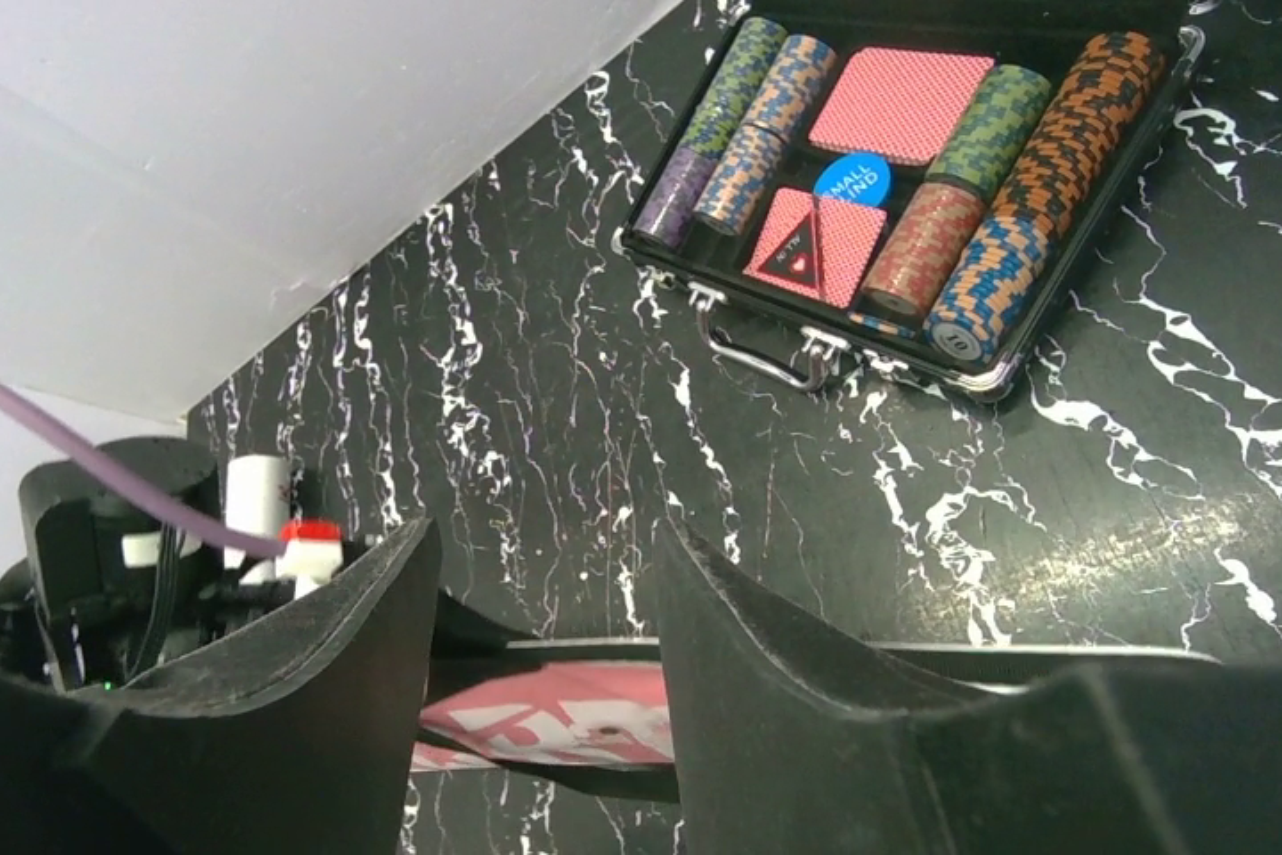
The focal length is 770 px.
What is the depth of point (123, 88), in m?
0.656
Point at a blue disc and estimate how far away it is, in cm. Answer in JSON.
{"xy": [859, 177], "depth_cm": 48.5}
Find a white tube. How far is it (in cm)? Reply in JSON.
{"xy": [255, 506], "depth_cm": 79.8}
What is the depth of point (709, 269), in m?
0.520
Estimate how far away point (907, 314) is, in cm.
43.7
